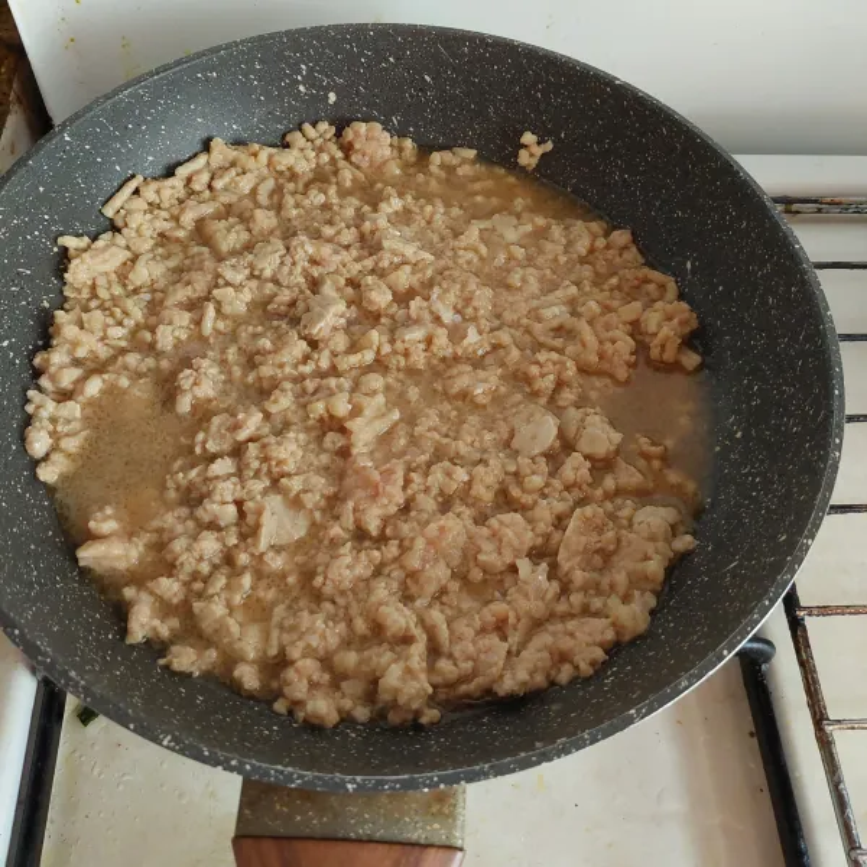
**What is the direct line distance between the ground meat at (x=366, y=424) and the surface at (x=451, y=155)? Round it.**
Roughly 5 in.

**What is the depth value of the ground meat? Round it.**
Looks like 17 in.

**How far is the surface at (x=294, y=561) to the surface at (x=567, y=409)? Round it.**
That's roughly 4 in.

**How far off is the surface at (x=567, y=409) from whoever took this picture? Round it.**
About 18 in from the camera.

**Depth of the surface at (x=294, y=561) from the viewer? Round it.**
The camera is 17 in from the surface at (x=294, y=561).

**Tell me the distance from the viewpoint to the surface at (x=451, y=155). Round it.**
20 in.

